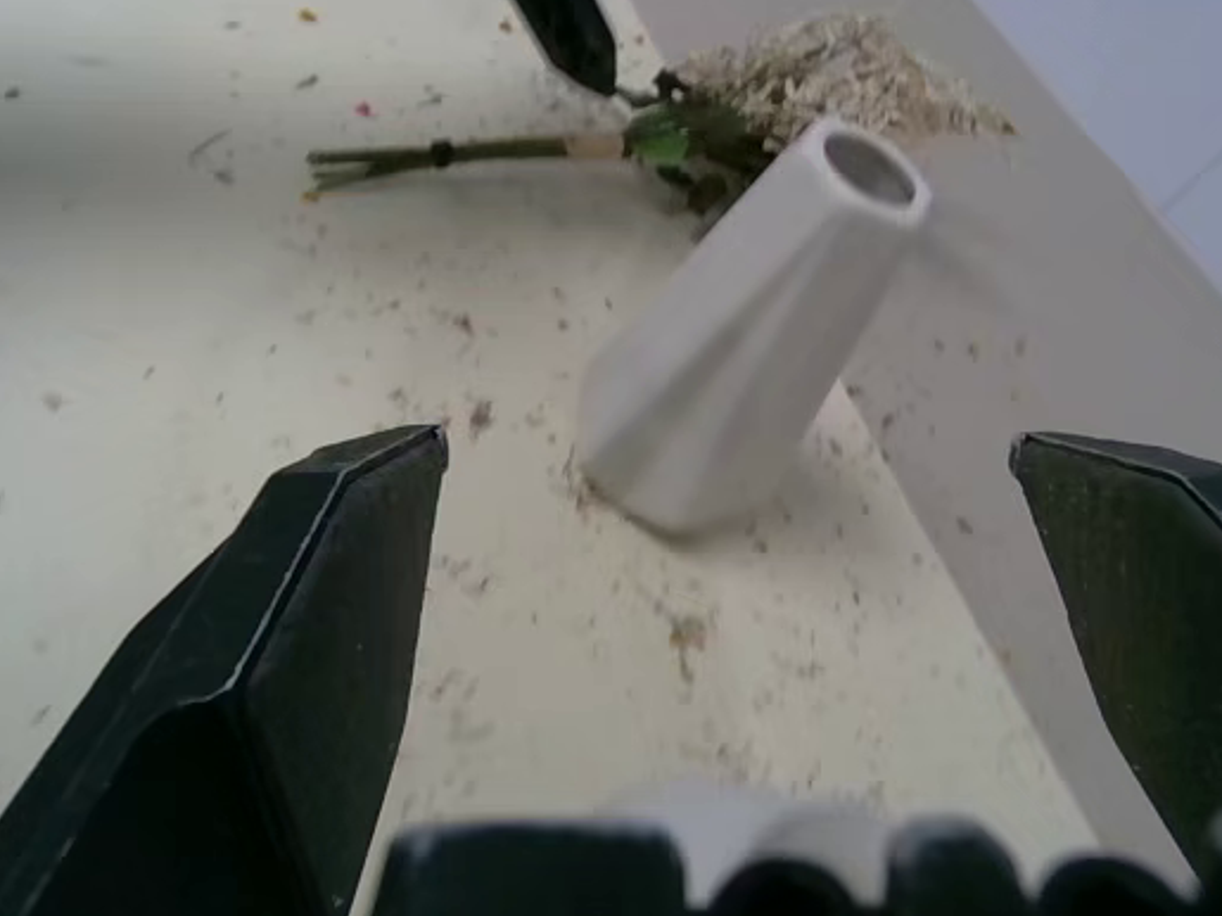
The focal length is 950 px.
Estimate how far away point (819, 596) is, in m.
0.335
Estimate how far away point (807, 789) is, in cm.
28.6
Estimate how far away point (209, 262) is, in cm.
31.9
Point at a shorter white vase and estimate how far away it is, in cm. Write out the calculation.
Location: (698, 404)
Edges: (633, 517), (848, 128)
Apparent size = √((848 − 633)² + (517 − 128)²) = 444 px
Actual size ≈ 14.2 cm
Depth = focal length × actual size / apparent size = 950 × 14.2 / 444 = 30.4 cm
